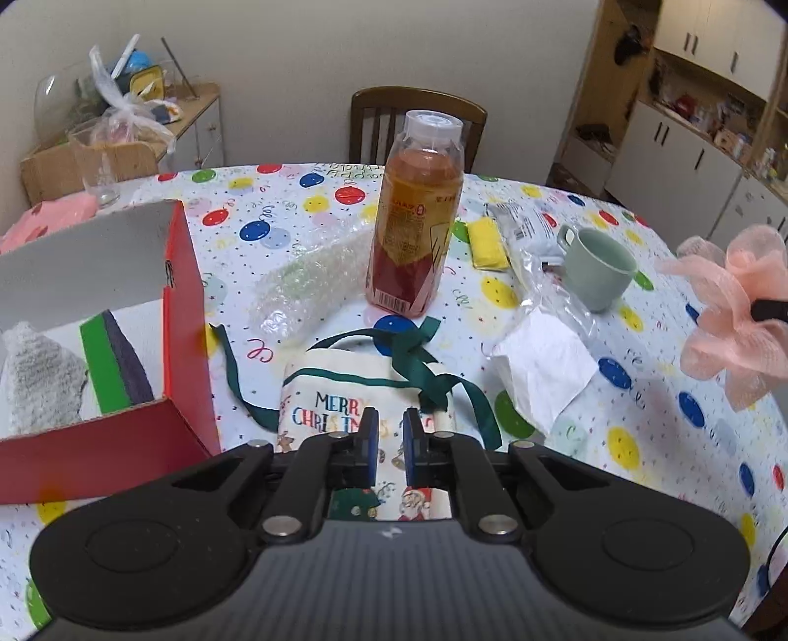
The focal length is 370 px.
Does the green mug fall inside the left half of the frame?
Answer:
no
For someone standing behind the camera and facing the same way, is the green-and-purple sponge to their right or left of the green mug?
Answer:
left
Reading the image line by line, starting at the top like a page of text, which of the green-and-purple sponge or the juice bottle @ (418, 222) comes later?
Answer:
the green-and-purple sponge
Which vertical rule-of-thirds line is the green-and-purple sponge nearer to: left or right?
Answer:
left
